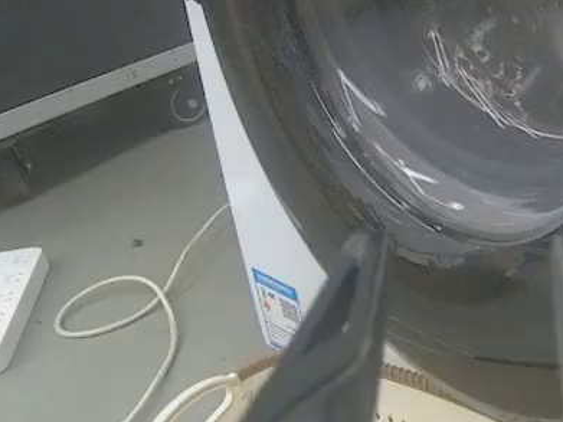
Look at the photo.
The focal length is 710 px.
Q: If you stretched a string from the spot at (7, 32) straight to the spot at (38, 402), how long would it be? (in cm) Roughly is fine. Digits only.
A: 60
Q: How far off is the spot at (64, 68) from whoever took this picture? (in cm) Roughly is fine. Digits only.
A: 129
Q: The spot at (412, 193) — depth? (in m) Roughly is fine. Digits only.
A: 0.50
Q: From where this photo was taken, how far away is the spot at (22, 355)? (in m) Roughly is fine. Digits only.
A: 0.98
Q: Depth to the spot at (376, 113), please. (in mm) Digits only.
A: 533
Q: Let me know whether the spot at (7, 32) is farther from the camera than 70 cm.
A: yes
